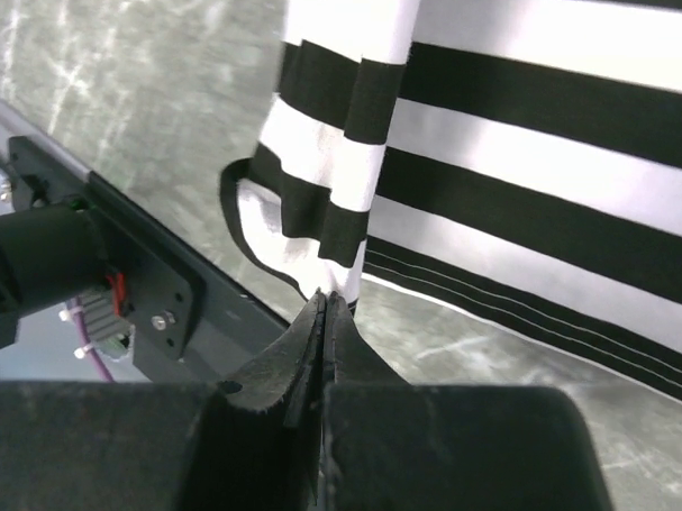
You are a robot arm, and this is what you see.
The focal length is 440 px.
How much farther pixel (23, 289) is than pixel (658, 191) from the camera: 4.6 inches.
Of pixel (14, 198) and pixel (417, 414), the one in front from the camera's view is pixel (417, 414).
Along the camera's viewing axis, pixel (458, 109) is 6.1 inches out.
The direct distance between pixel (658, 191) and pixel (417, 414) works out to 5.4 inches.
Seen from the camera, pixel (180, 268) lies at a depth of 10.4 inches.
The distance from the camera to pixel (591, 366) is 6.3 inches.
